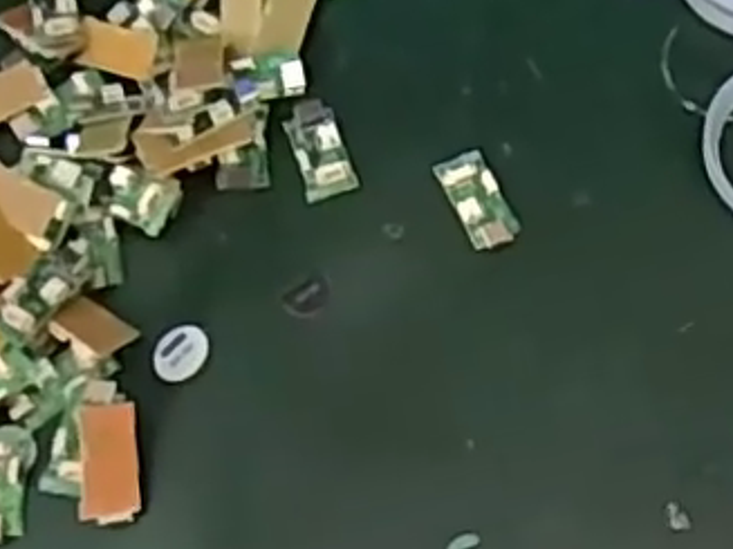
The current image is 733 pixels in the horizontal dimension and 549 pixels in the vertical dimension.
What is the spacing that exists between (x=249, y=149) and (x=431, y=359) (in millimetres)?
88

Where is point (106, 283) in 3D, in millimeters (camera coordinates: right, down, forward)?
(-77, 2, 388)

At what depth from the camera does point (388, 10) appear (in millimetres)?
417

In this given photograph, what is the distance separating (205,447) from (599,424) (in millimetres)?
111

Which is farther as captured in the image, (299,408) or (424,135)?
(424,135)

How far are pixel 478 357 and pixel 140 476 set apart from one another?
100 mm

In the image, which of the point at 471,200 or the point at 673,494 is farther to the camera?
the point at 471,200

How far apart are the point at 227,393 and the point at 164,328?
30 mm

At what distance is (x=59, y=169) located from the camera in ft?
1.283

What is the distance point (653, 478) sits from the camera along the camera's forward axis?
1.151 feet

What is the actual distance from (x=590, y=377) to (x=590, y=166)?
69mm

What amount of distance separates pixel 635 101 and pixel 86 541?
210 mm

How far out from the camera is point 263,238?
0.383 m

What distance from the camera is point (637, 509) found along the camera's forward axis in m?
0.346

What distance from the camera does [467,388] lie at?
14.36 inches

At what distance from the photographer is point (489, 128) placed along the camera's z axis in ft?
1.309

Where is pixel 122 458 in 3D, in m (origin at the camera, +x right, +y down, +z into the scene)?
(-0.066, 0.049, 0.352)

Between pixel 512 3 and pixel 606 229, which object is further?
pixel 512 3

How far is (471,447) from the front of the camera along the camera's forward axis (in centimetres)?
35.8

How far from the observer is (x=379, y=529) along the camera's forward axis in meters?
0.345

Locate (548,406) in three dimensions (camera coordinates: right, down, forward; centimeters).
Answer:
(5.2, 3.8, 36.2)
